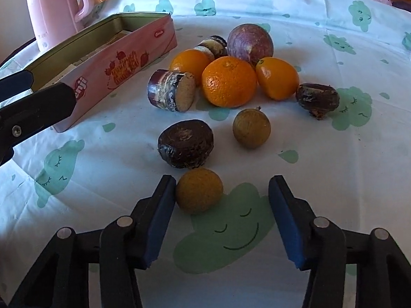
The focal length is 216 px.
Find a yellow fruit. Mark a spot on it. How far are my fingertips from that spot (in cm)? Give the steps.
Where the fingertips would meet: pixel (222, 183), depth ≈ 12.9 cm
Yellow fruit: pixel (199, 190), depth ≈ 10.9 cm
Ahead = object depth - fingertip depth = 10.9 - 12.9 = -2.0 cm
Right of the fingertips ≈ -1.2 cm
Down from the fingertips ≈ -0.2 cm
Total distance = sqrt(ahead^2 + right^2 + down^2) = sqrt((-2.0)^2 + (-1.2)^2 + (-0.2)^2) = 2.3 cm
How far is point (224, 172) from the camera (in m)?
0.137
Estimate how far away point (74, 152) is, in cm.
15.4
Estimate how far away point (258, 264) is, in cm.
9.3
